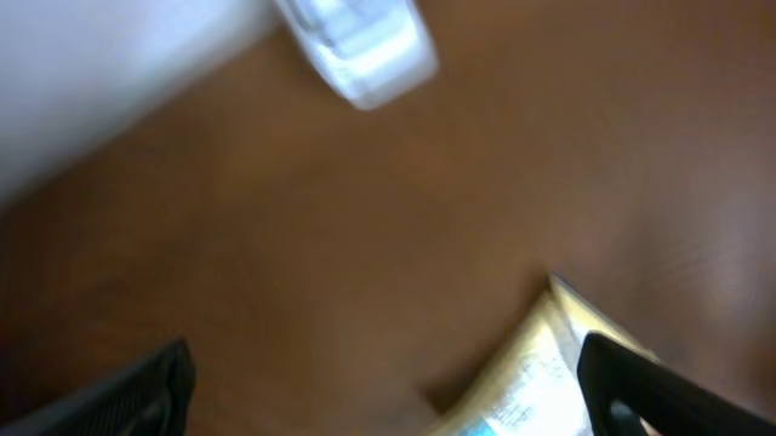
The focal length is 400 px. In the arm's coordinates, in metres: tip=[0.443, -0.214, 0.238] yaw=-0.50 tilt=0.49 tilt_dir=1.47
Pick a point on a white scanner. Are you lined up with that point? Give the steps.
White scanner: at (358, 44)
Spot straight below the gripper: (447, 258)
Gap right in the image ≈ -0.074 m
Gap up in the image ≈ 0.179 m
Image right, in the arm's axes = (cos(yaw), sin(yaw)) = (cos(-0.50), sin(-0.50)) = (0.878, -0.479)
Image up, in the arm's axes = (-sin(yaw), cos(yaw)) = (0.479, 0.878)
Move = gap right × image right + gap up × image up = -0.074 × (0.878, -0.479) + 0.179 × (0.479, 0.878) = (0.021, 0.193) m
Target = tip + move = (0.443, -0.214) + (0.021, 0.193) = (0.464, -0.021) m
Distance to move = √(0.021² + 0.193²) = 0.194 m
Lined up (within 0.02 m)? 0.194 ≥ 0.02, so no
